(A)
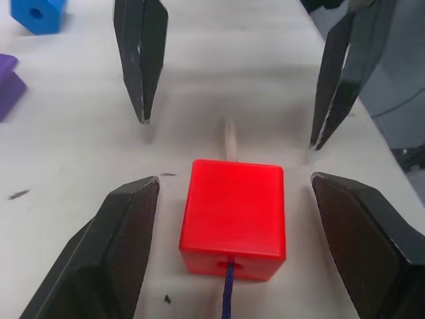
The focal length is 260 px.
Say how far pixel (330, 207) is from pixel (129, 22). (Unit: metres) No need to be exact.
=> 0.10 m
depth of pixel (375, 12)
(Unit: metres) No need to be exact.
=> 0.09 m
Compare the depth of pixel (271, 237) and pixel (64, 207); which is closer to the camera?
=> pixel (271, 237)
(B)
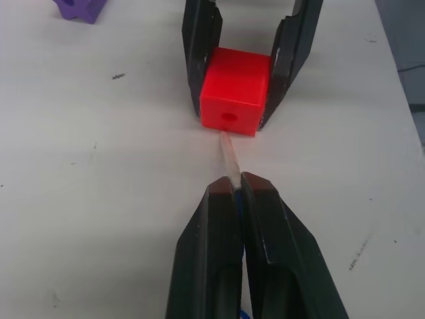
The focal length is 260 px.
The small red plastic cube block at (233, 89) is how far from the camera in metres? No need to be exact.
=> 0.12 m
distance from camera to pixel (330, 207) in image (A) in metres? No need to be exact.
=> 0.09 m
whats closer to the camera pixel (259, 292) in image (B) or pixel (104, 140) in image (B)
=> pixel (259, 292) in image (B)
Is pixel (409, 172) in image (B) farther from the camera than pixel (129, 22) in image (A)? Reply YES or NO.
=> YES
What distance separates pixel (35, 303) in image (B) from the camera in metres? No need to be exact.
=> 0.10 m
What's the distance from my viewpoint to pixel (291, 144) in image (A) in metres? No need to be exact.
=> 0.12 m
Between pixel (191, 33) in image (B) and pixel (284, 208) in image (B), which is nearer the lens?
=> pixel (284, 208) in image (B)
